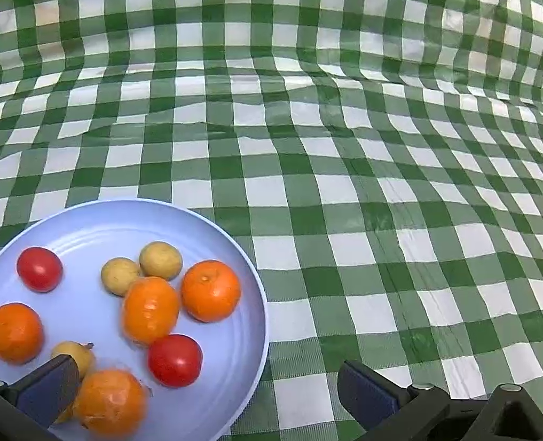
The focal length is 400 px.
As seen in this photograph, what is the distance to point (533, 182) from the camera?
1.368 ft

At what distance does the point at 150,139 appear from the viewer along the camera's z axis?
0.366 m

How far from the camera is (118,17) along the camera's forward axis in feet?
1.424

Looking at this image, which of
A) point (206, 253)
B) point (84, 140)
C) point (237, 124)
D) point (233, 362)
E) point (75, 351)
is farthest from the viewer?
point (237, 124)

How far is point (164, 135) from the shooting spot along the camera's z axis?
0.370 meters

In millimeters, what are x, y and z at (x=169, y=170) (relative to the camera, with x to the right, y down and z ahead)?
(-87, -45, 337)

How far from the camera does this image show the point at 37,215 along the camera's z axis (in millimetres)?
290

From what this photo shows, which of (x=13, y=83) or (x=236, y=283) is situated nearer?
(x=236, y=283)

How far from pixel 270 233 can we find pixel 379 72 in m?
0.341

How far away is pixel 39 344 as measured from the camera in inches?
8.00

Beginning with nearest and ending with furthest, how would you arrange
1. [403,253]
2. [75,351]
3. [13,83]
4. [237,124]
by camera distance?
[75,351]
[403,253]
[237,124]
[13,83]

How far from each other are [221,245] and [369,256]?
0.118 metres

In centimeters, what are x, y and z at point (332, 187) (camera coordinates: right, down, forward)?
(5.3, -2.9, 34.2)

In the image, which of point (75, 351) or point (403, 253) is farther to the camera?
point (403, 253)

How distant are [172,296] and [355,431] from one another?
136mm

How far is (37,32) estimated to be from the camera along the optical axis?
1.359 feet

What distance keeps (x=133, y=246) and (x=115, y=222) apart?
0.94 inches

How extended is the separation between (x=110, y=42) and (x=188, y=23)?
104 mm

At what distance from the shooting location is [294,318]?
0.855 feet

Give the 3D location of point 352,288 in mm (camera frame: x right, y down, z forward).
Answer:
(60, 48, 285)

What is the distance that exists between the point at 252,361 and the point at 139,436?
0.255ft

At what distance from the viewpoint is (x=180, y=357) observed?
0.669 ft

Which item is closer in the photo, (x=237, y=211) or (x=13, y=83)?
(x=237, y=211)
